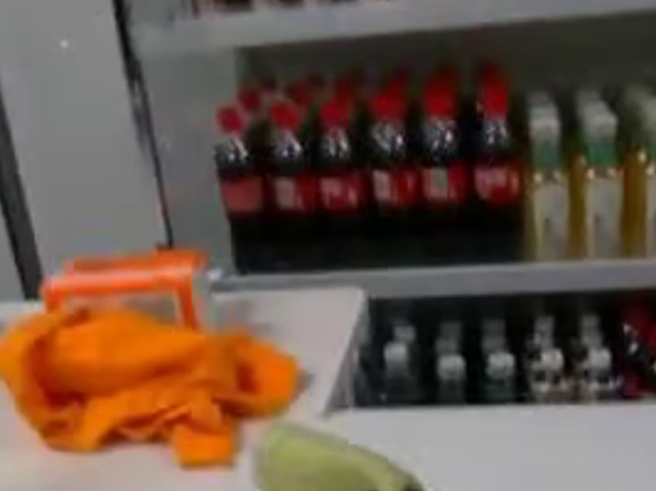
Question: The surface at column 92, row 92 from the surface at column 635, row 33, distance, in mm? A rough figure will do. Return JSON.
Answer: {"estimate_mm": 1083}

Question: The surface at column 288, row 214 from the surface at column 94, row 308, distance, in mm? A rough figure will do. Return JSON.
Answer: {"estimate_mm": 442}

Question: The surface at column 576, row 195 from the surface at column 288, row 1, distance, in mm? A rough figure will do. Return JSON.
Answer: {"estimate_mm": 462}

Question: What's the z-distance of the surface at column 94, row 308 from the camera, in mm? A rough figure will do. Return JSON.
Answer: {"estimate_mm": 761}

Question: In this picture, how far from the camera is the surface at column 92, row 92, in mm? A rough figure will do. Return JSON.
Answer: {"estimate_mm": 1755}

